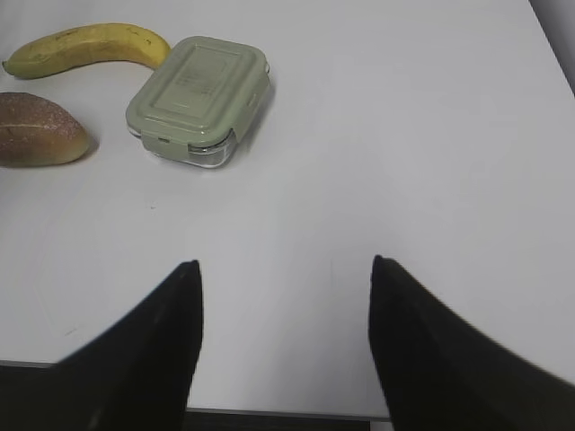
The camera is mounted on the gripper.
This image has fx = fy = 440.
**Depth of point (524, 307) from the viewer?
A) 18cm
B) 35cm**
B) 35cm

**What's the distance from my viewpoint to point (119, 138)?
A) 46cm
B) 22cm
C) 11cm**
A) 46cm

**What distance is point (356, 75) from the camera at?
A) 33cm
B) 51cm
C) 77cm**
B) 51cm

